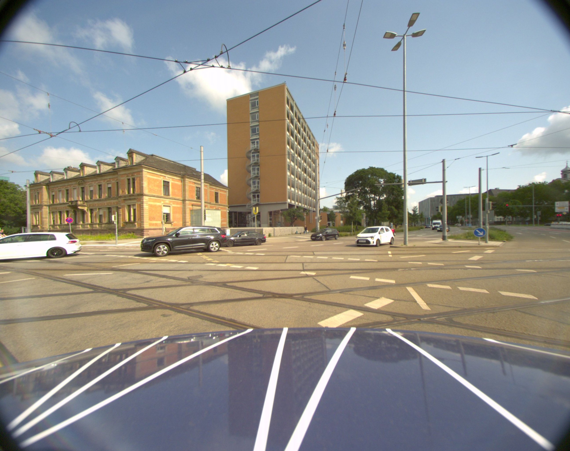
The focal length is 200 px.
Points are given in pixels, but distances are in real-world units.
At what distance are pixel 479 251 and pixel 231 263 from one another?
13625 millimetres

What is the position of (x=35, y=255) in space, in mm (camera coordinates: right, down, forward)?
(-12731, 1413, 10152)

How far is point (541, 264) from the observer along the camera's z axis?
7.64m

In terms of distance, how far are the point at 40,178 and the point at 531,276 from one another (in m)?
68.8

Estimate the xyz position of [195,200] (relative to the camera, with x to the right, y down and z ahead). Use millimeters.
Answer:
(-16940, -5054, 37379)

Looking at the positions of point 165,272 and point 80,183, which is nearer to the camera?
point 165,272

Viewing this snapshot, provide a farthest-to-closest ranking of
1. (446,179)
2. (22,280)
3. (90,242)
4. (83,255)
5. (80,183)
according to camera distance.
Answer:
(80,183) > (90,242) > (446,179) > (83,255) > (22,280)

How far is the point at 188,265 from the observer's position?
8733mm

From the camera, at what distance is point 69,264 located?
9579 millimetres

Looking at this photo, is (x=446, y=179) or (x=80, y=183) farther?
(x=80, y=183)

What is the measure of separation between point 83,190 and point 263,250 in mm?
43644

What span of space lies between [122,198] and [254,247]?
89.8ft

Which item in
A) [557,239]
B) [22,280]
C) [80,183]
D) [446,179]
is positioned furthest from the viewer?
[80,183]

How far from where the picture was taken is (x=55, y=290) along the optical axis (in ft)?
18.2

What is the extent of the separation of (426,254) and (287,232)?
25281 mm

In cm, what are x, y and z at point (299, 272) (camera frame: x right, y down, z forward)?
(46, 154, 686)

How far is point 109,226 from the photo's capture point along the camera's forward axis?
1332 inches

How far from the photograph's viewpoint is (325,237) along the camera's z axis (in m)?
22.3

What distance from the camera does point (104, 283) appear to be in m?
6.04

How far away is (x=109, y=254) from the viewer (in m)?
13.0

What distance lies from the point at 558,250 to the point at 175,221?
1640 inches

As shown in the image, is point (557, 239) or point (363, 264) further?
point (557, 239)

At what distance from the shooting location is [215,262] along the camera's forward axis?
9479mm
